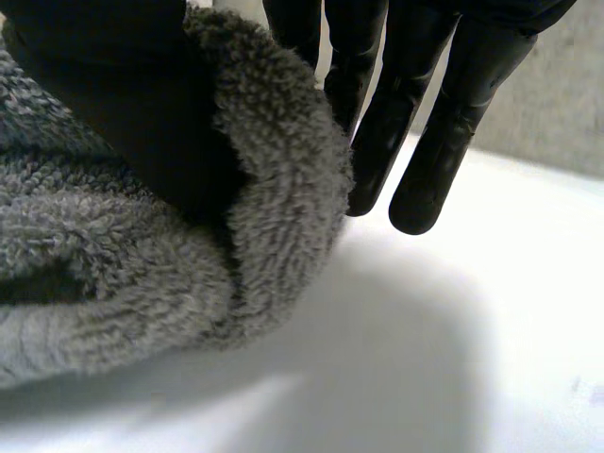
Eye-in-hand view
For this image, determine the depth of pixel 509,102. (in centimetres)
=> 56.2 cm
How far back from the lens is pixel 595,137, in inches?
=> 20.2 in
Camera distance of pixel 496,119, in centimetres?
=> 57.9 cm
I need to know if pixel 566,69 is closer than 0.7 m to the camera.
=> Yep
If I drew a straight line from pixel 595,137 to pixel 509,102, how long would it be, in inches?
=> 4.8 in
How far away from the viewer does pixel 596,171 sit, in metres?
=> 0.521 m
